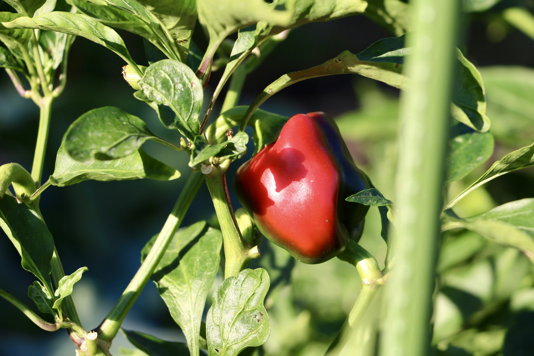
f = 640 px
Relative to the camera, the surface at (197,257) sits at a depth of 35.4 cm.
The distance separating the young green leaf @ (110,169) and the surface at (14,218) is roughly 5.8 cm.
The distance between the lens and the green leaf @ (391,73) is 27.8 cm.
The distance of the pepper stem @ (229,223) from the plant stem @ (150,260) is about 4.5 cm.
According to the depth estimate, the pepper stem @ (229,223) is 30.0 cm from the camera.
